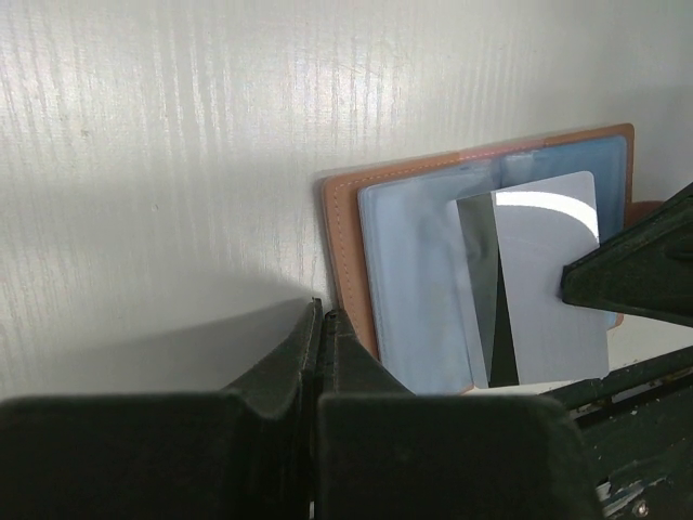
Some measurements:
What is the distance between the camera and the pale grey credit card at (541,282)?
16.4 centimeters from the camera.
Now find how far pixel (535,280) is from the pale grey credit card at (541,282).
About 0.3 centimeters apart.
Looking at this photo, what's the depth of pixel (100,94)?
Close to 11.0 centimeters.
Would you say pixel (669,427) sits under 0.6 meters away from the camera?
yes
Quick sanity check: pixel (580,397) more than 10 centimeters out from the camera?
yes
